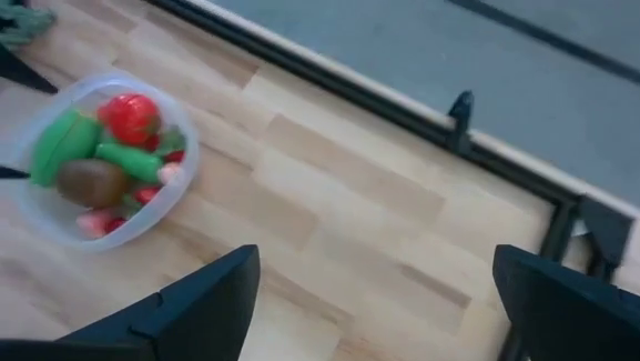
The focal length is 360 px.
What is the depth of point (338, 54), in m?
1.40
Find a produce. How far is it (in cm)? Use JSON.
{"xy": [68, 140], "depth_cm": 36.2}
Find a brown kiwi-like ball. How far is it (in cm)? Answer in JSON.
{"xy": [92, 179], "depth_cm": 35.3}
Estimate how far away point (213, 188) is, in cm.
40.3
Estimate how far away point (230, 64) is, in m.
0.45
